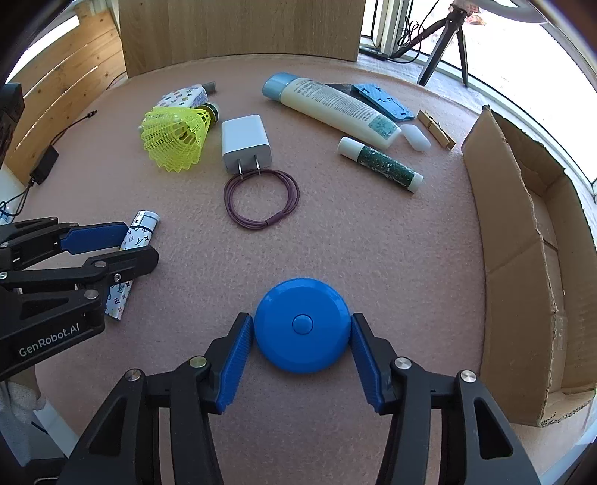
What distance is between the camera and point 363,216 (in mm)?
150

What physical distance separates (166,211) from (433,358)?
8.30 inches

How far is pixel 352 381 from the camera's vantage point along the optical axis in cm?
11.2

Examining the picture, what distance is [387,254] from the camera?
14.0 centimetres

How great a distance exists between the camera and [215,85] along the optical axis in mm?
213

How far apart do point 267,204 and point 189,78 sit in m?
0.313

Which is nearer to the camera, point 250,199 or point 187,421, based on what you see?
point 187,421

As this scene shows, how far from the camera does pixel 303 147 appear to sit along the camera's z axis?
0.576ft

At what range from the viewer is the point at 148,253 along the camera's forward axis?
0.394 ft

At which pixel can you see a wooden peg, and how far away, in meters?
(436, 128), 0.184 meters

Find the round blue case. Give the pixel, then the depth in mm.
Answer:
(302,325), 110 mm

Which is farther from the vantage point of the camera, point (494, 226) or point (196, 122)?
point (196, 122)

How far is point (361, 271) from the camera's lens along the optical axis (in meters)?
0.136

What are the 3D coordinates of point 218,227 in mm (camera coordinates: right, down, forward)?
(-54, -22, 147)

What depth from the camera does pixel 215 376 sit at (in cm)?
6.9

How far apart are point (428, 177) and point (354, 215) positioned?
0.085 m

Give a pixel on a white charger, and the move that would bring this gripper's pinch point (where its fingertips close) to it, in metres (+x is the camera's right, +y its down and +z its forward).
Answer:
[244, 143], offset (-0.041, -0.119, 0.018)

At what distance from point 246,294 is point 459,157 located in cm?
24.1

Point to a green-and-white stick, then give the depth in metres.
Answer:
[381, 163], 0.154 metres

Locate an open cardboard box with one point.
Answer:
(522, 261)

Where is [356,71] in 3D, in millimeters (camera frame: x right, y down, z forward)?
(83, -276, 248)

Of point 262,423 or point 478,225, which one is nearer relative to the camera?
point 262,423
